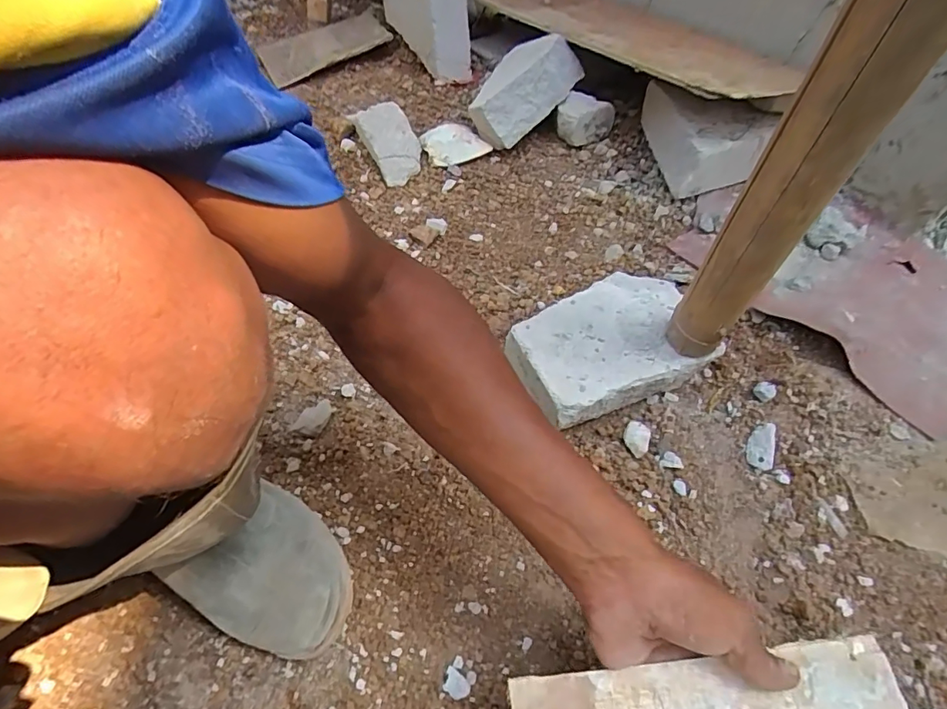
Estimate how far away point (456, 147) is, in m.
0.792
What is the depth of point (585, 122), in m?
0.774
